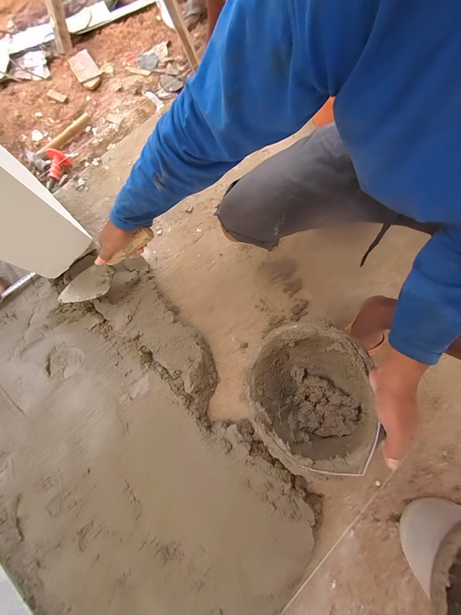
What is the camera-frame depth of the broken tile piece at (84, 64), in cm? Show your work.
Opposite edges: (77, 52), (93, 79)
True size across the view ≈ 15.4 cm
Size in pixels = sqrt((93 - 77)^2 + (79 - 52)^2) = 31 px
Focal length ≈ 220 px
Depth = focal length * true size / size in pixels = 220 * 15.4 / 31 = 109.3 cm
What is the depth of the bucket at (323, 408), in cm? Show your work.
Opposite edges: (315, 321), (315, 477)
True size across the view ≈ 32.3 cm
Size in pixels = 477 - 321 = 156 px
Depth = focal length * true size / size in pixels = 220 * 32.3 / 156 = 45.6 cm
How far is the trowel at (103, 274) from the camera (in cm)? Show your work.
Opposite edges: (61, 303), (153, 234)
True size across the view ≈ 26.9 cm
Size in pixels = sqrt((153 - 61)^2 + (303 - 234)^2) = 115 px
Depth = focal length * true size / size in pixels = 220 * 26.9 / 115 = 51.5 cm
